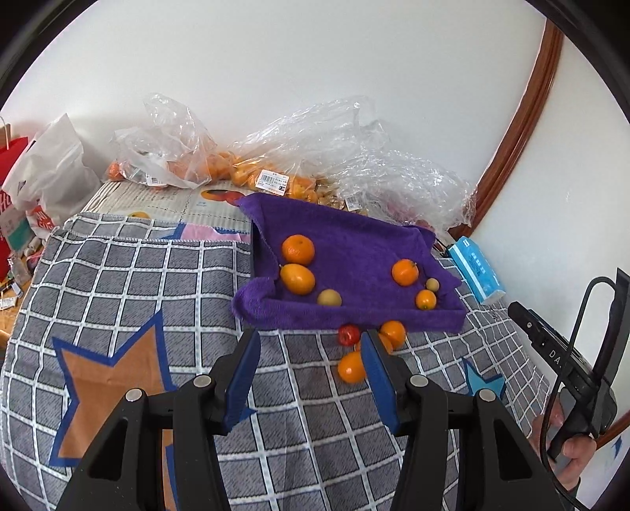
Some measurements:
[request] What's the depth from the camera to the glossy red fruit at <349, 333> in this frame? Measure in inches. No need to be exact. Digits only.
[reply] 10
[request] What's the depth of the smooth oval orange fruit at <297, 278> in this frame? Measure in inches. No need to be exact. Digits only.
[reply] 10
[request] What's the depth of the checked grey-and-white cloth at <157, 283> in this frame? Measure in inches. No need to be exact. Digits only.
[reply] 9
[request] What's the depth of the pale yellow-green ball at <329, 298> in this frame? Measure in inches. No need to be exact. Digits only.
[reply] 10
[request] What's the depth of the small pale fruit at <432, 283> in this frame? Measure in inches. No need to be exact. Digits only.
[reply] 15
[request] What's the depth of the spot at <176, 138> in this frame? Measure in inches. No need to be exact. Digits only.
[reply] 9
